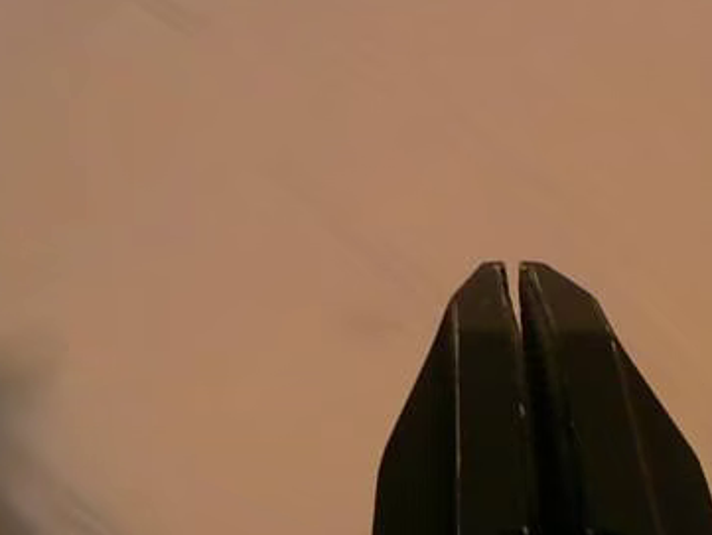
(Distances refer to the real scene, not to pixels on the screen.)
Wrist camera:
### How far would I have to move to get from the spot at pixel <24, 528> to the spot at pixel <300, 228> in a straight line? Roughly is fine. Reply in plain English.
Close to 197 millimeters.

### Estimate depth: the spot at pixel <466, 470>. Roughly is fine. Reply in plain English.
I'd estimate 71 millimeters.

### Hey, which is nearer the camera, the spot at pixel <24, 528> or the spot at pixel <430, 380>? Reply in plain English.
The nearer one is the spot at pixel <430, 380>.

### Range to the spot at pixel <300, 228>? Roughly is fine. Reply in plain English.
I'd estimate 468 millimeters.

